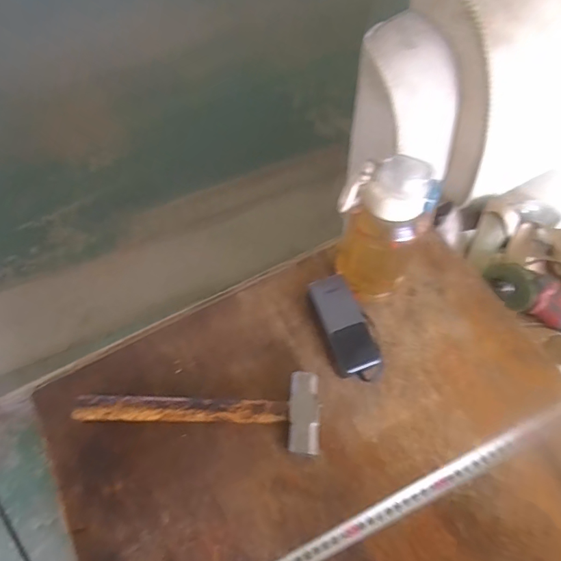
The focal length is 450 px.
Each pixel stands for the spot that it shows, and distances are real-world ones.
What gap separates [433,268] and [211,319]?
34.3 cm

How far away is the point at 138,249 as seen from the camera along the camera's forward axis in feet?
5.372

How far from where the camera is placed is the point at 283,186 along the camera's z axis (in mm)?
1795

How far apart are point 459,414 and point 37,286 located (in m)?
1.420

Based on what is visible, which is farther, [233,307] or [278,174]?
[278,174]

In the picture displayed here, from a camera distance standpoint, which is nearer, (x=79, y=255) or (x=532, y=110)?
(x=532, y=110)

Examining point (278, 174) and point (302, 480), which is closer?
point (302, 480)

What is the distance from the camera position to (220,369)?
0.609 metres

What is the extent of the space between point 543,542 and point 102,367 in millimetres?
585

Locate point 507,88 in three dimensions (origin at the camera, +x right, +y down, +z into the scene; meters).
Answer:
(0.415, -0.350, 0.823)

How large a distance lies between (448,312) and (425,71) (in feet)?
1.562

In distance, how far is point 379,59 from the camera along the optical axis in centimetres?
81.6

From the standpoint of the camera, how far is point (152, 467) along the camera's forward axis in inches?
21.87

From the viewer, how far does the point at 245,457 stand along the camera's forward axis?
55.9 centimetres

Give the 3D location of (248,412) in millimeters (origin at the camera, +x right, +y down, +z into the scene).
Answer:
(-40, 167, 567)

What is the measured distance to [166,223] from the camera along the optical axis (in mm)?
1697

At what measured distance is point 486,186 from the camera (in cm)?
95.8

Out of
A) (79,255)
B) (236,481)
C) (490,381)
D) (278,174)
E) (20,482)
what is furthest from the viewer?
(278,174)

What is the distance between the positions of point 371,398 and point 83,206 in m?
1.428

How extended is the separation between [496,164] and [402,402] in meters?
0.591

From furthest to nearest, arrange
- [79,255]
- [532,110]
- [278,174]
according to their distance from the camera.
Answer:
[278,174], [79,255], [532,110]

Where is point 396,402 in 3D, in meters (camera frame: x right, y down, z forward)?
(0.153, 0.161, 0.596)

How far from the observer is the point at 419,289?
2.196ft
